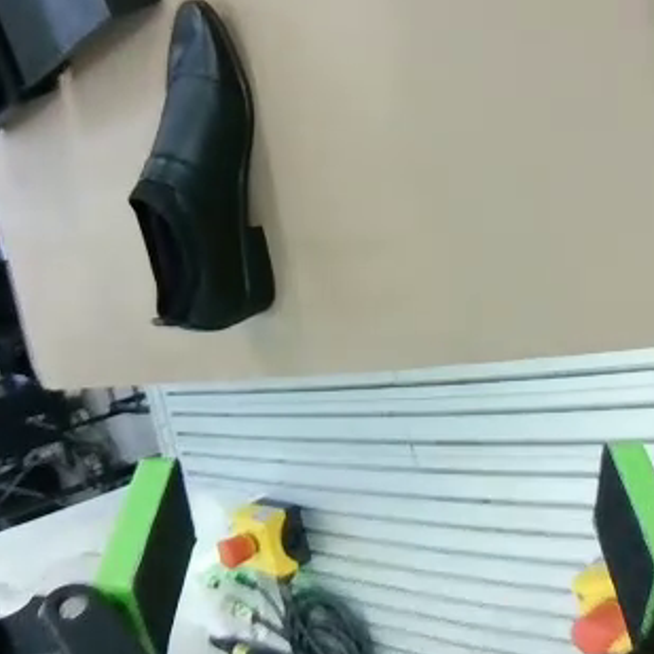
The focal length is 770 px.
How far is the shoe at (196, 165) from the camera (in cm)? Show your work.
Physical span ≈ 8.5 cm
Edge pixels: (143, 172), (248, 160)
Span in the image = √((248 - 143)² + (172 - 160)²) = 106 px
Distance from the camera = focal length × physical span / span in the image = 770 × 8.5 / 106 = 61.7 cm
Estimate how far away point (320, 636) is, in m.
0.899
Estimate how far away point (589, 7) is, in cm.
41.0
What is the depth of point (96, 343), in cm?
89.4
